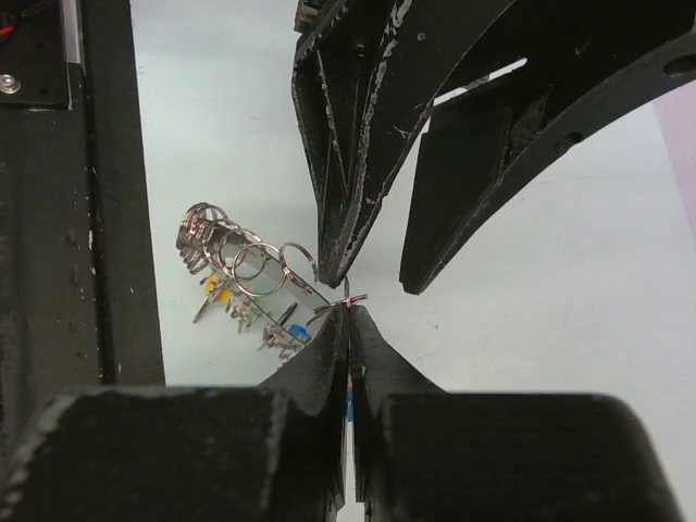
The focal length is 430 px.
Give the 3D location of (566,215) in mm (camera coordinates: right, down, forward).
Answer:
(263, -59, 523)

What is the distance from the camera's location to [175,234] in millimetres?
355

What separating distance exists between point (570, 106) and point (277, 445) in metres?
0.11

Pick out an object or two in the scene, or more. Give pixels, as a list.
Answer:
- ring (241, 269)

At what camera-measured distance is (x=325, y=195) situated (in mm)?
143

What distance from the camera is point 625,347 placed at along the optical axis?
0.51 m

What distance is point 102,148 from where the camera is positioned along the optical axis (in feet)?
1.15

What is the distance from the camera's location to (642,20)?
9.4cm

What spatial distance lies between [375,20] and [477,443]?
0.12m

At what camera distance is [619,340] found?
0.51 meters

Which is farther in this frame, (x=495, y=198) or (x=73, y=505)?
(x=495, y=198)

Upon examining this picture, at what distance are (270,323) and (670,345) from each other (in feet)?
1.69

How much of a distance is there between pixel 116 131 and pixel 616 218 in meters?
0.58

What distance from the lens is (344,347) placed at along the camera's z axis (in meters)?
0.10

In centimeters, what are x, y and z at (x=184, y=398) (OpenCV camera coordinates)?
(-1.4, 1.1, 3.4)

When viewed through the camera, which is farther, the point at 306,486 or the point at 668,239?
the point at 668,239

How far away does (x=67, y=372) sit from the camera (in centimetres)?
30.3
